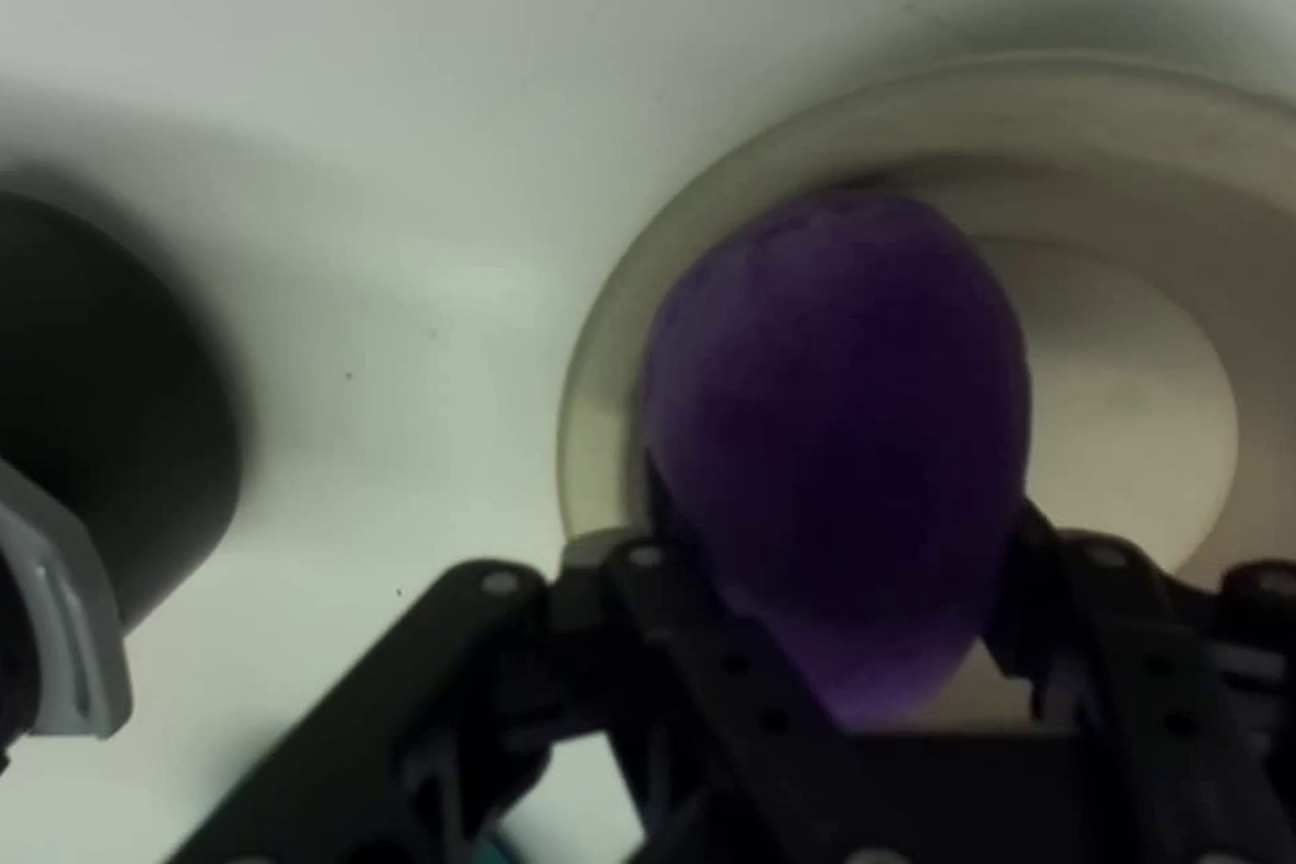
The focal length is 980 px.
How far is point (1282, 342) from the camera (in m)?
0.16
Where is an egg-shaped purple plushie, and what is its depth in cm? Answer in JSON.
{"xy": [840, 424], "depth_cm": 13.1}
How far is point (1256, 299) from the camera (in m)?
0.16
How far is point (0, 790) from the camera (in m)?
0.36
